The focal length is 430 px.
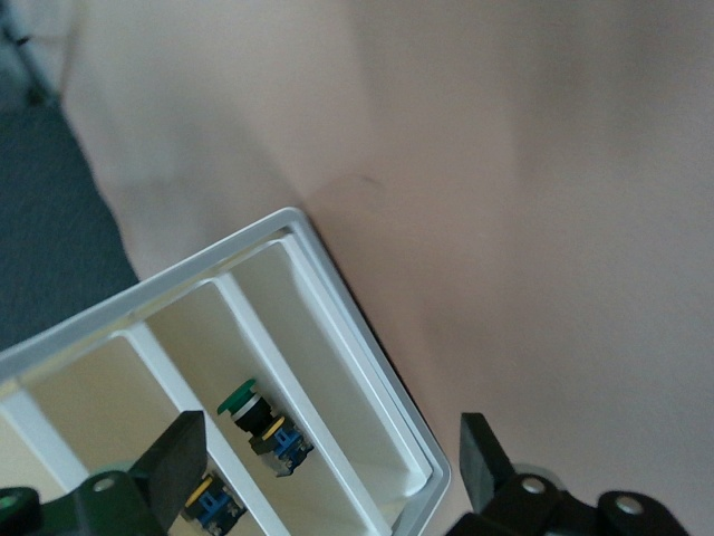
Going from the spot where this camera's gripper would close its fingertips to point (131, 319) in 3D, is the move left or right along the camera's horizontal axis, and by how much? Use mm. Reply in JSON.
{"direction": "left", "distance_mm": 130}

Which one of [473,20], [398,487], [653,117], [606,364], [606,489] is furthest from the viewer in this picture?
[398,487]

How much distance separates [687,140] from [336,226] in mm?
226

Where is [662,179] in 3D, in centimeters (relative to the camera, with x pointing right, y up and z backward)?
(13.6, 4.2, -19.3)

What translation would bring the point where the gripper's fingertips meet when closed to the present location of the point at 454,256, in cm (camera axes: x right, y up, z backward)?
(7.2, 7.3, -11.9)

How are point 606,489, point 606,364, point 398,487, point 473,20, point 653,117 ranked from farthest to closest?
point 398,487 > point 606,489 > point 606,364 > point 473,20 > point 653,117

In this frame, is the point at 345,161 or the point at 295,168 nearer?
the point at 345,161

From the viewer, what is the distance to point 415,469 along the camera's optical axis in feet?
1.266

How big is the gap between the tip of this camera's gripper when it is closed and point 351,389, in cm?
22.7

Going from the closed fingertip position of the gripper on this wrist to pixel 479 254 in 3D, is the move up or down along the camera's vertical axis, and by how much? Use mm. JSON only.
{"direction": "up", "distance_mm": 74}

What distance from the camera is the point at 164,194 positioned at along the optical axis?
19.61 inches

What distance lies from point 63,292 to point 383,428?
0.555m

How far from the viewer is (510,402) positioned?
0.310 metres

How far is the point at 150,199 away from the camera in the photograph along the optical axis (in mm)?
530

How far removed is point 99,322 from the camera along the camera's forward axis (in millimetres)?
244

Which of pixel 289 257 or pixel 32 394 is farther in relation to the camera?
pixel 289 257

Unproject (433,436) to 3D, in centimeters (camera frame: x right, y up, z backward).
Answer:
(6.5, -14.7, -38.7)

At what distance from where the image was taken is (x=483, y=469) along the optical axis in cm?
12.2

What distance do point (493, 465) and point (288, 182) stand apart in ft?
0.934

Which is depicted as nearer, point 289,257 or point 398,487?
point 289,257

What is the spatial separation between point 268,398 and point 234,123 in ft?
0.753

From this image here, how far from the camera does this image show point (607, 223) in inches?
8.50

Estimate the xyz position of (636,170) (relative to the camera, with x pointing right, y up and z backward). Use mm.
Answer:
(127, 47, -198)

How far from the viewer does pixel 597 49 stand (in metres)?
0.186

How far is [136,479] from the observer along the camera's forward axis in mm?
112

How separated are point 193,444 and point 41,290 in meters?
0.656

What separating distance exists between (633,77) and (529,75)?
0.145ft
